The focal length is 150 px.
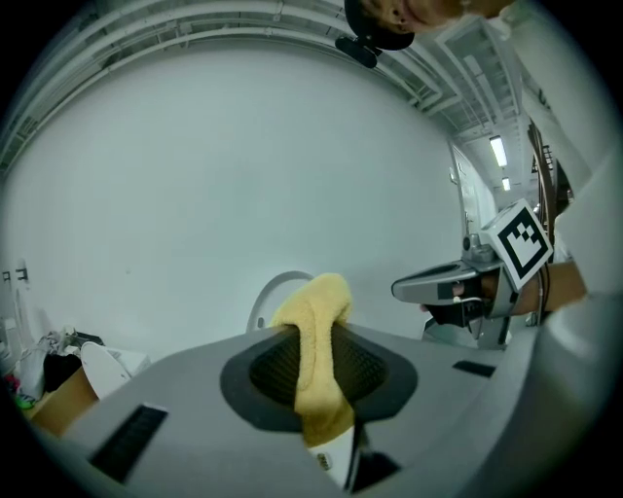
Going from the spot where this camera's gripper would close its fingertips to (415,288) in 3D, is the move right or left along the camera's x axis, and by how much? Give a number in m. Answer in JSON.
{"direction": "right", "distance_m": 0.115}

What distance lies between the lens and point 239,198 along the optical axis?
1.666ft

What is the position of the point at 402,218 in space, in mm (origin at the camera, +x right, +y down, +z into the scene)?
(552, -193, 805)

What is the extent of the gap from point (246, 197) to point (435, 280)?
1.941 feet

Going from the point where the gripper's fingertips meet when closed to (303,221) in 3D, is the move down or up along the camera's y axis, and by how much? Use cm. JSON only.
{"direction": "up", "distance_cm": 17.1}

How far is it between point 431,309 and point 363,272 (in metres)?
0.557

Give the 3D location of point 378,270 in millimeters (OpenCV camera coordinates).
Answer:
(354, 113, 744)

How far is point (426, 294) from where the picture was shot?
0.140 meters

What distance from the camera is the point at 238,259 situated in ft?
1.688

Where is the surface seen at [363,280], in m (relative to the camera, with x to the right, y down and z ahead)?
(0.260, 0.156, 0.712)

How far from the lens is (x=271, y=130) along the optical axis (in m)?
0.532

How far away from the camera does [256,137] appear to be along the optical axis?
513 millimetres

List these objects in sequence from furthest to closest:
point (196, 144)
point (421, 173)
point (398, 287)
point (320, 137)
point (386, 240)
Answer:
point (421, 173)
point (386, 240)
point (320, 137)
point (196, 144)
point (398, 287)

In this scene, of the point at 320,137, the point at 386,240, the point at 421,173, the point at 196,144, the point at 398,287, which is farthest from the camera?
the point at 421,173

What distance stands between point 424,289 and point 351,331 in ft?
0.371

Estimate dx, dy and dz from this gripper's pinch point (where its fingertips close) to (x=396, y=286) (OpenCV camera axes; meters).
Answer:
(0.103, -0.005, 0.064)

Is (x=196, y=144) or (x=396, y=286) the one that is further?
(x=196, y=144)

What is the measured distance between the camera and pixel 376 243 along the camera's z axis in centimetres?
73.2

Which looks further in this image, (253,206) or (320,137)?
(320,137)

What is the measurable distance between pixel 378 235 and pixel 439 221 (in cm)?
78.3

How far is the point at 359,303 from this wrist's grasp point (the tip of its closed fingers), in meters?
0.684

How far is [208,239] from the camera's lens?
0.475m

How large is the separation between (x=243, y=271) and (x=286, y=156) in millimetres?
509

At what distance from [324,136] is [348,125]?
19.9cm

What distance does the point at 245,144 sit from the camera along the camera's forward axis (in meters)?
0.501

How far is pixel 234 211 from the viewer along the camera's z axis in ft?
1.650

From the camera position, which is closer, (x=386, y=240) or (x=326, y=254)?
(x=326, y=254)
